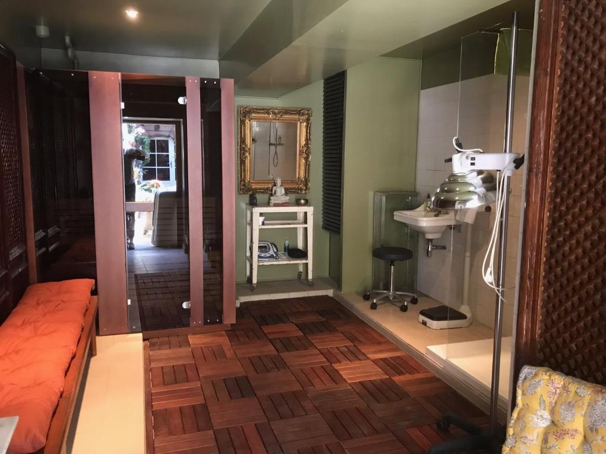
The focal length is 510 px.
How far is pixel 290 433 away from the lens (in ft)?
9.48

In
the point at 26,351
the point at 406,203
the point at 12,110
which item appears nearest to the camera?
the point at 26,351

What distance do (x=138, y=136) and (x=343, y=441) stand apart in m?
2.76

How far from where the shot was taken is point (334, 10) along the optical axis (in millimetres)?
2629

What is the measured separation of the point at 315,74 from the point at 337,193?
146 cm

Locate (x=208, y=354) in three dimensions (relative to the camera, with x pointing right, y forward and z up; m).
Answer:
(-0.74, 3.99, -0.99)

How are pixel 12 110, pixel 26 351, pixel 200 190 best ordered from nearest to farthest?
pixel 26 351 < pixel 12 110 < pixel 200 190

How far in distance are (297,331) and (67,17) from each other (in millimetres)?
3229

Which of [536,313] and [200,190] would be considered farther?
[200,190]

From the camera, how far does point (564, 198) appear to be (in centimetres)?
214

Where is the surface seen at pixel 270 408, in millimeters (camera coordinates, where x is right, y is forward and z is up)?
(-200, 3166, -1123)

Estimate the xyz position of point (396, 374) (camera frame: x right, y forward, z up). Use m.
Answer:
(0.67, 3.67, -1.06)

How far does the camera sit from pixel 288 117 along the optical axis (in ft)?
18.8

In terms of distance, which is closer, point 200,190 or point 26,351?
point 26,351

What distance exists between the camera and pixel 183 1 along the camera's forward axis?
3717 millimetres

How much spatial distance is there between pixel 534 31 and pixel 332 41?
1.41 m

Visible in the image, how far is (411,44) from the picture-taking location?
4.62 metres

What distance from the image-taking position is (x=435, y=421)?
3.03m

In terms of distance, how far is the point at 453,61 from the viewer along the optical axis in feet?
15.9

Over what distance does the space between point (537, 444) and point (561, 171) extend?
3.57ft

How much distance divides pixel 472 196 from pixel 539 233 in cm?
33

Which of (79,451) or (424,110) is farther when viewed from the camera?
(424,110)

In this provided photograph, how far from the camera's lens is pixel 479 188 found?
2.40 meters
